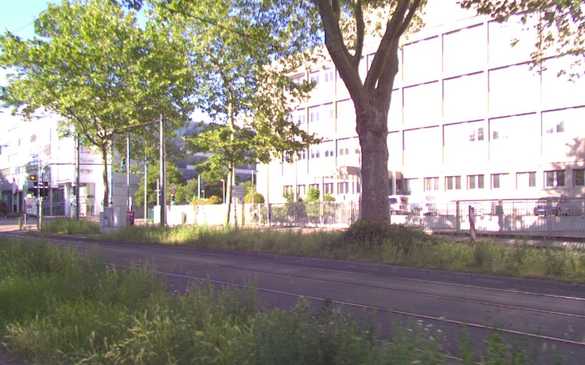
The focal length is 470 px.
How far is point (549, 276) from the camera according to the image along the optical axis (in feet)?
30.4

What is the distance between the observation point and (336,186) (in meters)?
57.9

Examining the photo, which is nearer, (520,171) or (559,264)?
(559,264)

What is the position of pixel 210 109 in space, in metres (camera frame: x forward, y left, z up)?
(25.82, 4.45, 3.84)

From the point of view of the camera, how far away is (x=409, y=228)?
46.2ft

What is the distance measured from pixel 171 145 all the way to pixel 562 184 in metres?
38.1

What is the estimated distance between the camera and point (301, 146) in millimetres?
20995

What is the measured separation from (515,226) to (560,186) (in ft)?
53.2

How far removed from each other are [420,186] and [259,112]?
3257 centimetres

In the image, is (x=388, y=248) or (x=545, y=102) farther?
(x=545, y=102)

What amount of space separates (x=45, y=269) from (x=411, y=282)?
23.2 feet

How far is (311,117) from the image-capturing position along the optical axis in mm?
62299

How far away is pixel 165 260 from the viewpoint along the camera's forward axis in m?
14.9

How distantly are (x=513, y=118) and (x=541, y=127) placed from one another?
2707mm

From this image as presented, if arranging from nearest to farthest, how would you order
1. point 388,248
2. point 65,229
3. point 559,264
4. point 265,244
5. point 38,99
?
point 559,264, point 388,248, point 265,244, point 38,99, point 65,229

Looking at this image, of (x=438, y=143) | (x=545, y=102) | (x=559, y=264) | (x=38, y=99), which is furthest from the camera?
(x=438, y=143)

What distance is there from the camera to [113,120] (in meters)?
28.8

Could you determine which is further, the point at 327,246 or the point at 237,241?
the point at 237,241

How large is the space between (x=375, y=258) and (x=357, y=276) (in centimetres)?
153

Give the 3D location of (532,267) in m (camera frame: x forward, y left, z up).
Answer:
(9.84, -5.09, -1.76)

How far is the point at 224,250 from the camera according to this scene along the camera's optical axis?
16.1 meters

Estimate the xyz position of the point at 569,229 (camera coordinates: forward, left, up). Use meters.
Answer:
(25.71, -15.36, -2.52)

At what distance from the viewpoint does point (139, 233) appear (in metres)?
21.6
